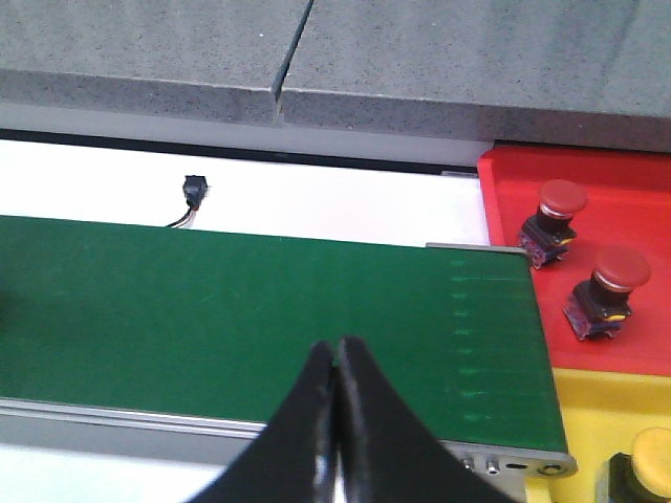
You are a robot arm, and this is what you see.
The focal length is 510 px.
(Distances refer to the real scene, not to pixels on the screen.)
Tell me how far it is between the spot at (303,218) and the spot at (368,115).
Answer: 0.119 metres
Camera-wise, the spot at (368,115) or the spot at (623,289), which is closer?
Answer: the spot at (623,289)
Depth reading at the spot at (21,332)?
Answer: 0.338 metres
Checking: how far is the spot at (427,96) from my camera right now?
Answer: 0.491 metres
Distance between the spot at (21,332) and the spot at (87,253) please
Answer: 0.071 metres
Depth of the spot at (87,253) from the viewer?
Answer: 0.384 metres
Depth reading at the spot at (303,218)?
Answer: 0.512 metres
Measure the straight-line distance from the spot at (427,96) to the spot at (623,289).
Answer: 0.240 metres
